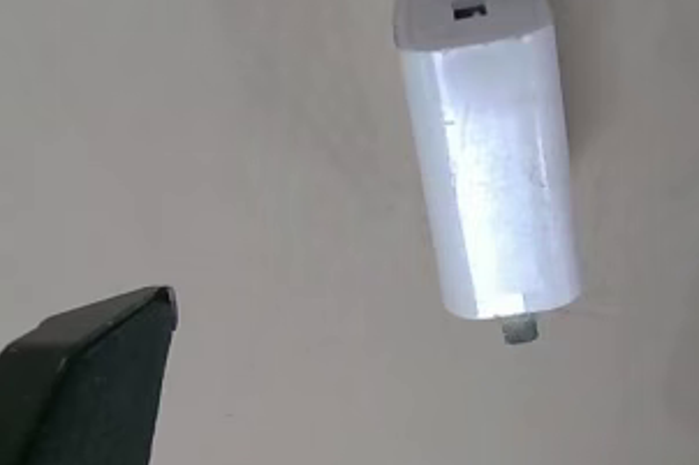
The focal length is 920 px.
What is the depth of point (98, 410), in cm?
7.8
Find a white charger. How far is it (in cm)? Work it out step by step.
Position in the image: (491, 174)
Edge pixels: (423, 171), (566, 144)
Size in pixels = sqrt((566 - 423)^2 + (171 - 144)^2) = 146 px
Actual size ≈ 2.1 cm
Distance = focal length * actual size / size in pixels = 920 * 2.1 / 146 = 13.2 cm
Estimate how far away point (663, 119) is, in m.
0.163
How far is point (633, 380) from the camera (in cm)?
19.5
